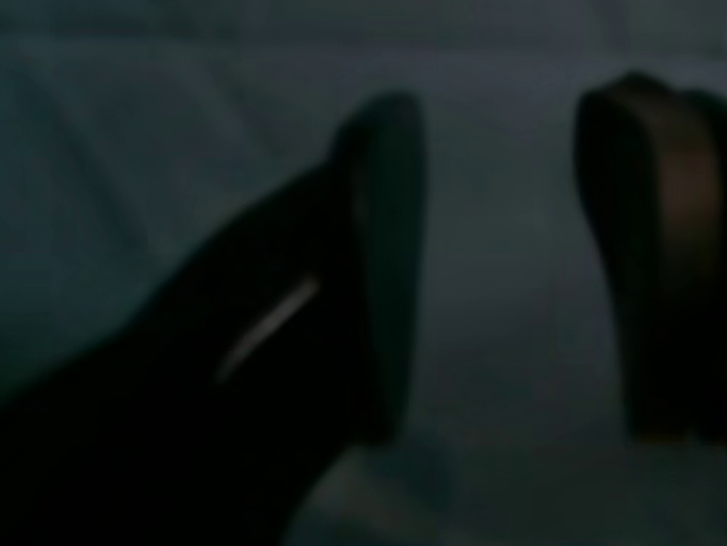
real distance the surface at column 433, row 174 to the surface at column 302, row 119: 1.3 inches.
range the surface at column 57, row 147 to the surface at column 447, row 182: 3.6 inches.
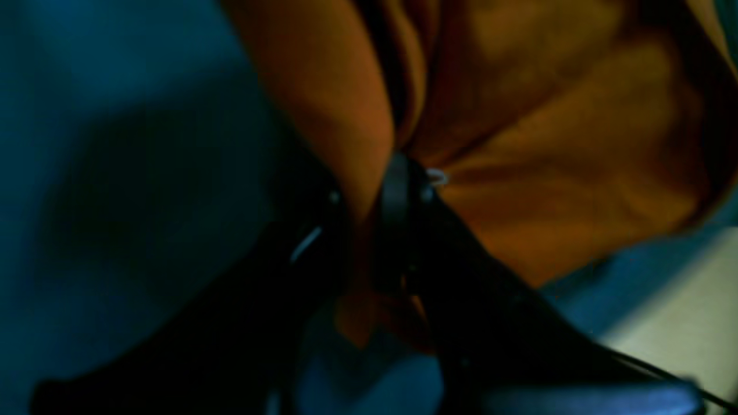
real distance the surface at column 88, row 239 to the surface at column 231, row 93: 3.1 inches.
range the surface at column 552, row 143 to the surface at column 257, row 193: 5.0 inches.
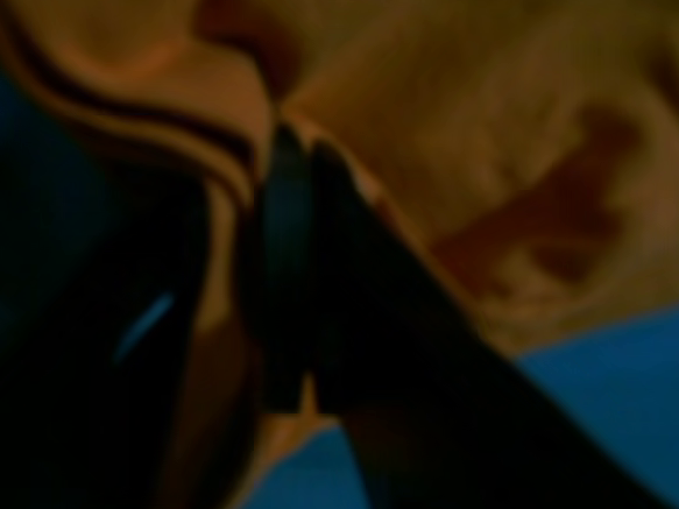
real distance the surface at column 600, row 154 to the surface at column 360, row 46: 2.3 inches.
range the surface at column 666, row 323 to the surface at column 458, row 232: 2.9 inches.
